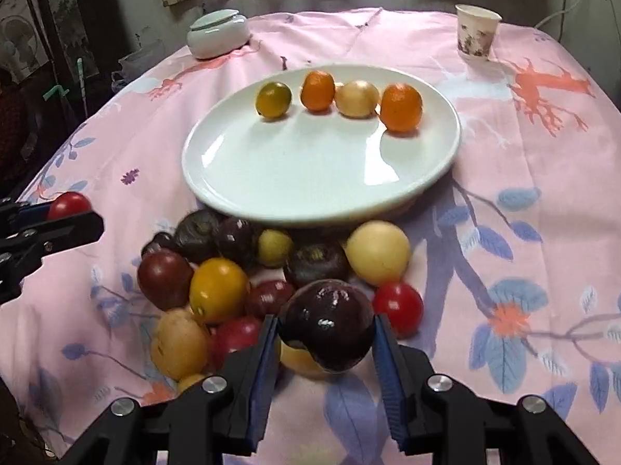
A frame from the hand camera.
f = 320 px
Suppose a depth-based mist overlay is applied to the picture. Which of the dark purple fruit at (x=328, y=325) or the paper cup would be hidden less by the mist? The dark purple fruit.
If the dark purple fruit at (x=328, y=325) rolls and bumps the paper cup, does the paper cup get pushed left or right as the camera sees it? Right.
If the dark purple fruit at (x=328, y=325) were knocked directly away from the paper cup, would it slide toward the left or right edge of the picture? Left.
